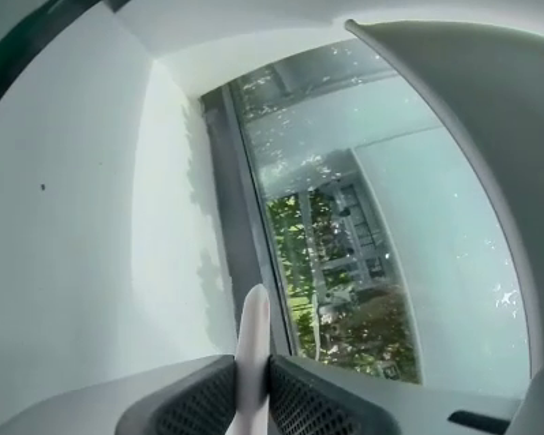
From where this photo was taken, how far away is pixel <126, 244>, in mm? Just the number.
132
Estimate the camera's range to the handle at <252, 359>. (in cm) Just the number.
9.1
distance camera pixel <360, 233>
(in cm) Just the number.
52.9
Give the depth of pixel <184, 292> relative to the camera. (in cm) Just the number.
17.9
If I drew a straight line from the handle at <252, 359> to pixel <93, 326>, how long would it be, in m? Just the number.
0.096
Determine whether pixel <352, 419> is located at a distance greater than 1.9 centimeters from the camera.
Yes.
